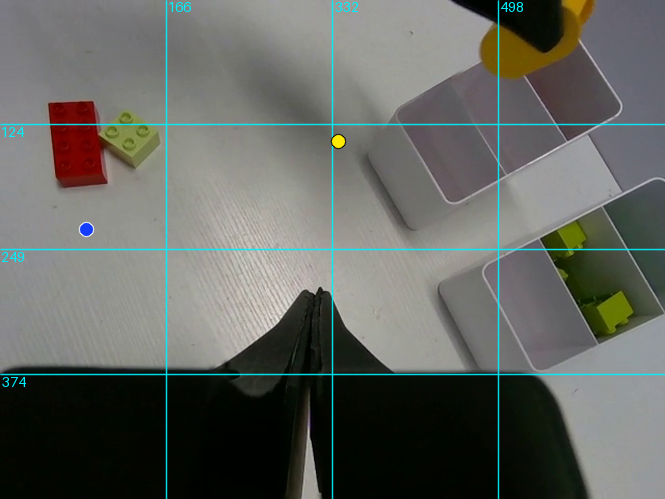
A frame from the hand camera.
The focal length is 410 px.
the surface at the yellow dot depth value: 39.7 cm
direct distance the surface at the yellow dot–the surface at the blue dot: 23.3 cm
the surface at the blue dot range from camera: 31.2 cm
